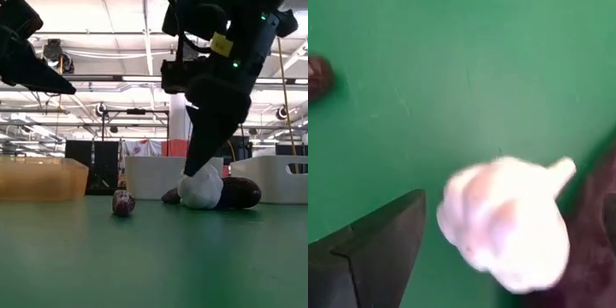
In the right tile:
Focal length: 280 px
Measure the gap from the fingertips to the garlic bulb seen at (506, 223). Approx. 1.6 cm.
